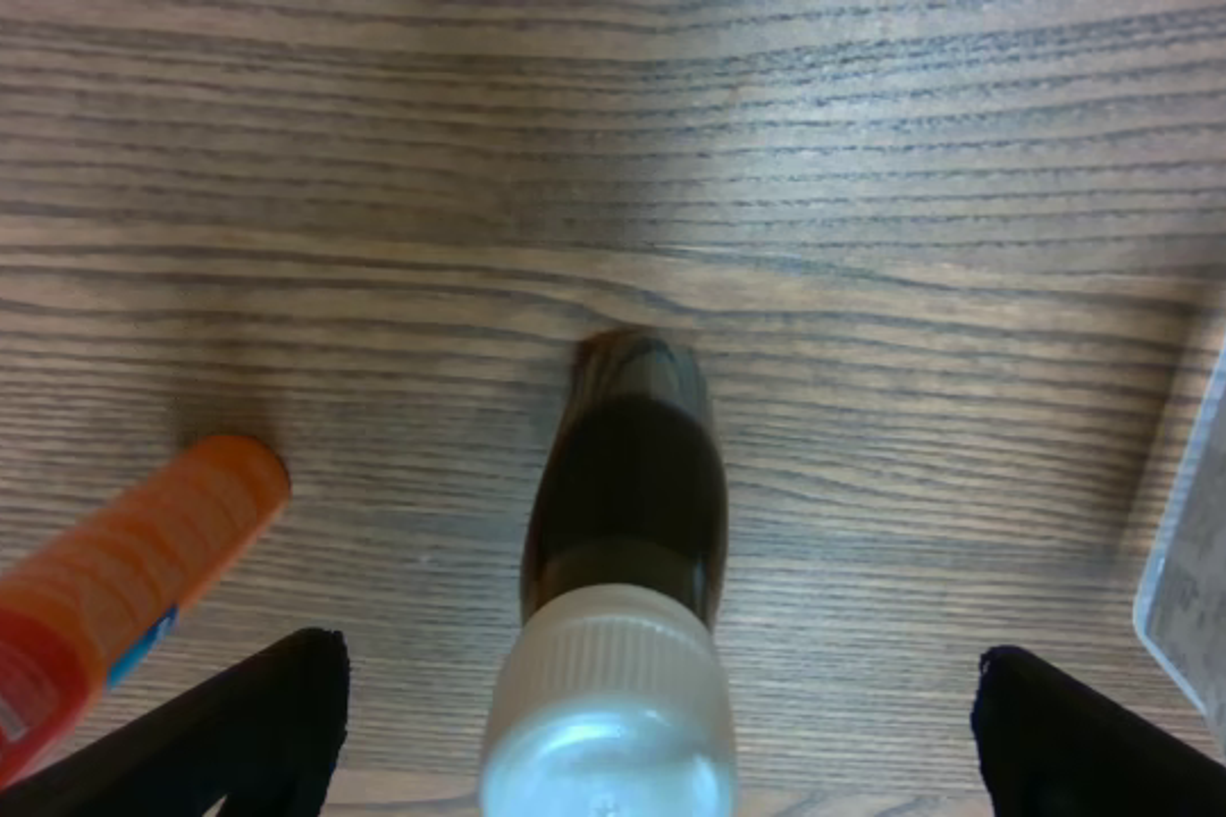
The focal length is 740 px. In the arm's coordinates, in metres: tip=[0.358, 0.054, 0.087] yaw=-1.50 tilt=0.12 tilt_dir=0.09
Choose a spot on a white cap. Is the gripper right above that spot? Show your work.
White cap: at (611, 700)
Going straight down, the gripper lands at: (651, 671)
Error right in the picture ≈ -0.005 m
Error up in the picture ≈ 0.006 m (measured parallel to the ground, though from here the point appears below the landing spot)
Picture right, in the arm's axes = (cos(yaw), sin(yaw)) = (cos(-1.50), sin(-1.50)) = (0.071, -0.997)
Picture up, in the arm's axes = (-sin(yaw), cos(yaw)) = (0.997, 0.071)
Move = error right * picture right + error up * picture up = -0.005 * (0.071, -0.997) + 0.006 * (0.997, 0.071) = (0.006, 0.005) m
Goal = tip + move = (0.358, 0.054) + (0.006, 0.005) = (0.364, 0.059) m
Length of the move = sqrt(0.006^2 + 0.005^2) = 0.008 m
Lined up (within 0.02 m)? 0.008 < 0.02, so yes
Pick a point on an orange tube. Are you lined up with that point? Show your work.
Orange tube: at (89, 600)
Going straight down, the gripper lands at: (651, 671)
Error right in the picture ≈ -0.098 m
Error up in the picture ≈ -0.011 m (measured parallel to the ground, though from here the point appears above the landing spot)
Picture right, in the arm's axes = (cos(yaw), sin(yaw)) = (cos(-1.50), sin(-1.50)) = (0.071, -0.997)
Picture up, in the arm's axes = (-sin(yaw), cos(yaw)) = (0.997, 0.071)
Move = error right * picture right + error up * picture up = -0.098 * (0.071, -0.997) + (-0.011) * (0.997, 0.071) = (-0.018, 0.097) m
Goal = tip + move = (0.358, 0.054) + (-0.018, 0.097) = (0.340, 0.151) m
Length of the move = sqrt((-0.018)^2 + 0.097^2) = 0.099 m
Lined up (within 0.02 m)? 0.099 >= 0.02, so no
